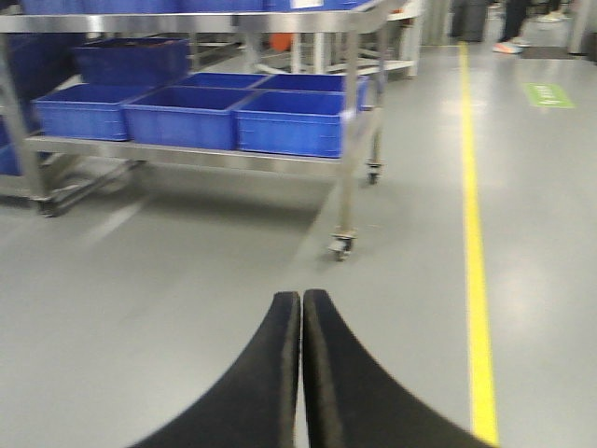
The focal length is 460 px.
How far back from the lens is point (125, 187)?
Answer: 8.1 ft
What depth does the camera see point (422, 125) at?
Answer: 10.5 ft
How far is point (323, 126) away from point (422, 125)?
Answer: 5.8 ft
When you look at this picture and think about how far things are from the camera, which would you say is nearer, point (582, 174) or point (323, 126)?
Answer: point (323, 126)
